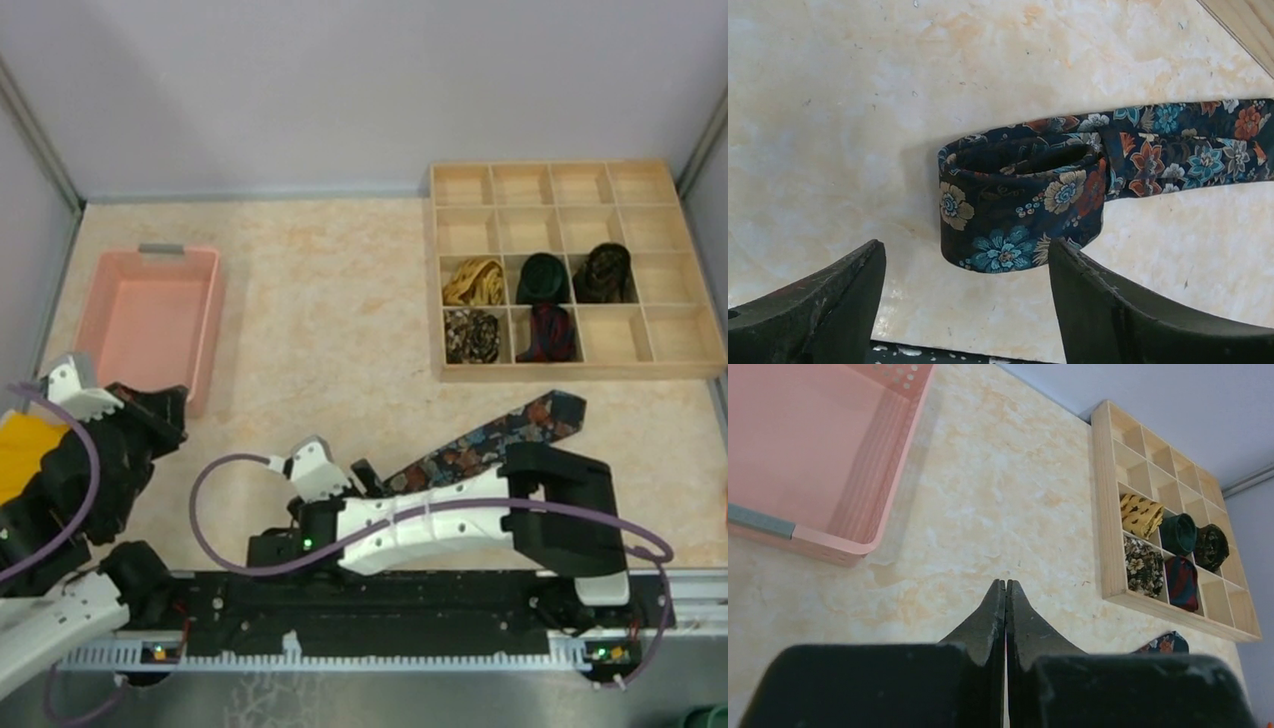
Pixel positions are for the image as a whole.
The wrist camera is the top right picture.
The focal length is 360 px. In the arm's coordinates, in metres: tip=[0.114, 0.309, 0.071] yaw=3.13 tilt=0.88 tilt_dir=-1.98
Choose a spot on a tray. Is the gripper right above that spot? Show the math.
Tray: at (1272, 36)
Spot straight below the gripper: (938, 233)
Error right in the image ≈ 0.283 m
Error up in the image ≈ 0.141 m
Image right, in the arm's axes = (cos(yaw), sin(yaw)) = (cos(3.13), sin(3.13)) = (-1.000, 0.012)
Image up, in the arm's axes = (-sin(yaw), cos(yaw)) = (-0.012, -1.000)
Move = error right · image right + error up · image up = 0.283 · (-1.000, 0.012) + 0.141 · (-0.012, -1.000) = (-0.285, -0.138) m
Target = tip + move = (0.114, 0.309) + (-0.285, -0.138) = (-0.171, 0.171) m
Length of the move = √((-0.285)² + (-0.138)²) = 0.317 m
Lined up (within 0.02 m)? 0.317 ≥ 0.02, so no
